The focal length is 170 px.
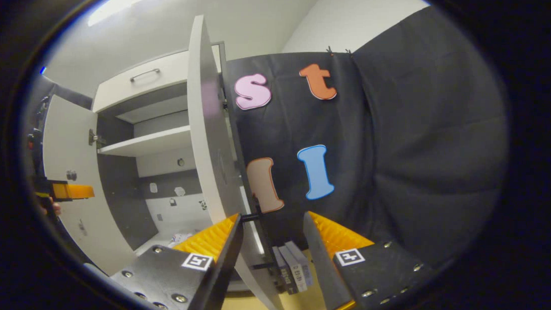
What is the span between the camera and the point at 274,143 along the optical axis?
2.435 ft

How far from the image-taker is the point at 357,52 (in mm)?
733

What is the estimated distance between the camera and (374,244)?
0.072 m

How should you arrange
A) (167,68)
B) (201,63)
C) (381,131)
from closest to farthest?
(201,63) → (167,68) → (381,131)

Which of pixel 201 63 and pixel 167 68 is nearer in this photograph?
pixel 201 63

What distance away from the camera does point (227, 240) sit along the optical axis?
9.8cm

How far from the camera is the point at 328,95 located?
0.752 meters

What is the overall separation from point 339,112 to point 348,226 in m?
0.709

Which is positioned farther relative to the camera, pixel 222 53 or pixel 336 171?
pixel 336 171

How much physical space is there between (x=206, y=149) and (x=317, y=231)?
11.4cm

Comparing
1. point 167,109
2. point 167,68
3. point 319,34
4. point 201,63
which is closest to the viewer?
point 201,63

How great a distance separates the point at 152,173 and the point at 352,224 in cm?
106.7

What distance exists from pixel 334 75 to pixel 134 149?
1022 millimetres

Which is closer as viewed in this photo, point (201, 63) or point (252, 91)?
point (201, 63)

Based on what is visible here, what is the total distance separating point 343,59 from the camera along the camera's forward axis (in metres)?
0.782

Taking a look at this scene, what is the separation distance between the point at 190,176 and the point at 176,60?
503 millimetres

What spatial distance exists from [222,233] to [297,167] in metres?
0.655

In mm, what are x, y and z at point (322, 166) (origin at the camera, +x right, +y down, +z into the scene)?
(221, 62, 740)

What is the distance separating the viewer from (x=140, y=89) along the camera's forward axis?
0.309 meters

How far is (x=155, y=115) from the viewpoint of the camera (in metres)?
0.526

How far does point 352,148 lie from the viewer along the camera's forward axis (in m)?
0.743

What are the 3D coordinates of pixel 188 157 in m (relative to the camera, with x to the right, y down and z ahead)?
(-0.361, 0.014, 0.598)

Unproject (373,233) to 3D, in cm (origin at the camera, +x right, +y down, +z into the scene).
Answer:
(61.9, 56.5, 76.3)
